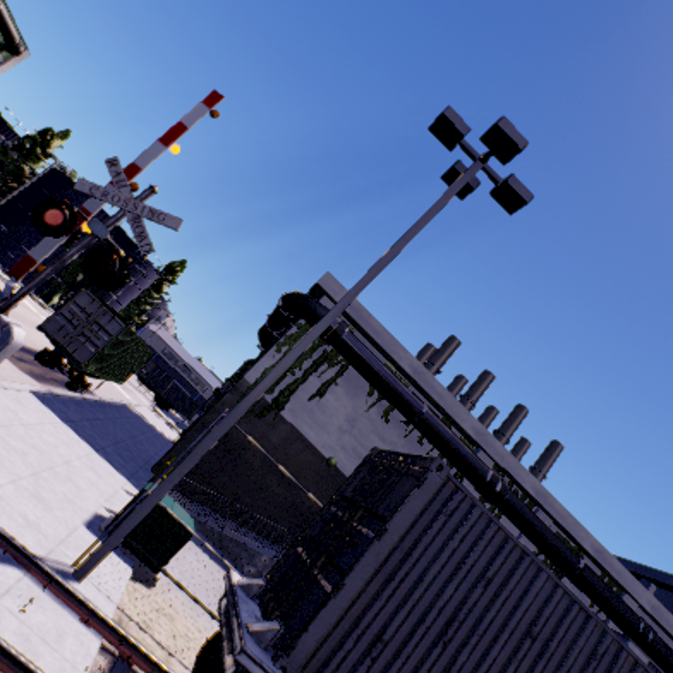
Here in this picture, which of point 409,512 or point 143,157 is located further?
point 143,157

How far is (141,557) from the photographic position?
1084 cm

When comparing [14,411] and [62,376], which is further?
[62,376]

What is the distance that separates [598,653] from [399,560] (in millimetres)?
2716

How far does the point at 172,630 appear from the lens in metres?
9.82

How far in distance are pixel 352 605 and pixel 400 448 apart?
19111mm

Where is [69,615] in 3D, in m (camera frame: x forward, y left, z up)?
(7.06, 3.21, -3.38)

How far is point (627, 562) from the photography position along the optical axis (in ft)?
129

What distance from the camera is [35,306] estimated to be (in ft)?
172

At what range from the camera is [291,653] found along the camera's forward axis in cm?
563

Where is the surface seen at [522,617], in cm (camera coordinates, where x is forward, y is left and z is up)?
(628, -215, -319)

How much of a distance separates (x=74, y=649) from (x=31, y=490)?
4028 millimetres

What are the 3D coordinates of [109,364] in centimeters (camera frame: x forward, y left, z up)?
(2552, 1011, -121)

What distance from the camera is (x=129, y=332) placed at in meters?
23.5

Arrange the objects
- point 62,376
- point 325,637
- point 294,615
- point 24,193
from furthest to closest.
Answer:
point 24,193 > point 62,376 > point 294,615 > point 325,637

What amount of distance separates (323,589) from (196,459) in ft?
10.8

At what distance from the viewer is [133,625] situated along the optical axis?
8.71m

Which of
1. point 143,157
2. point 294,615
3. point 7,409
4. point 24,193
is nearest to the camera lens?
point 294,615

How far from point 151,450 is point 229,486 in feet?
21.1

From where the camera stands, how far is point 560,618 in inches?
251

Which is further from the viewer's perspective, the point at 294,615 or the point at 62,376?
the point at 62,376

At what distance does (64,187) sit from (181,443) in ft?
183

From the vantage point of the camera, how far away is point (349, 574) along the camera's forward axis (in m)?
5.86
